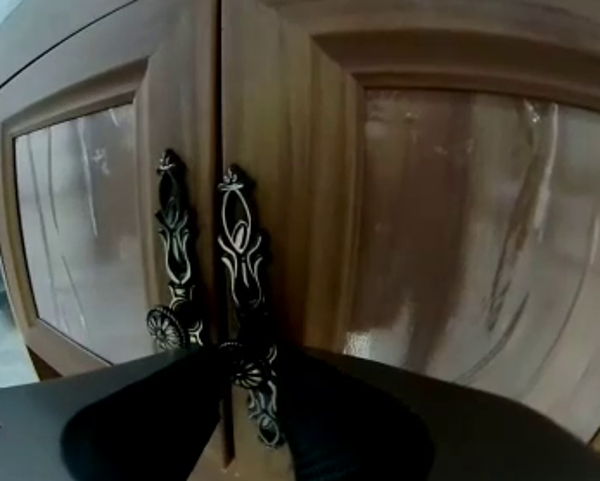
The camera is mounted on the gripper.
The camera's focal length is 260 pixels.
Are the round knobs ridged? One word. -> Yes
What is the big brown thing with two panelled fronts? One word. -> Cabinet
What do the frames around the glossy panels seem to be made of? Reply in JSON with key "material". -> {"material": "wood"}
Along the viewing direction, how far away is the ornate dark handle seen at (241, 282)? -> 10.0 cm
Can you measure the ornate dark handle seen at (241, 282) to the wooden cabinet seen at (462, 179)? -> 9.1 cm
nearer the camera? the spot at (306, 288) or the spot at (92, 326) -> the spot at (306, 288)
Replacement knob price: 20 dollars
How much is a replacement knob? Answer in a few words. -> 20 dollars
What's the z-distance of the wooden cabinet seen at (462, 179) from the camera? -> 8.9 cm
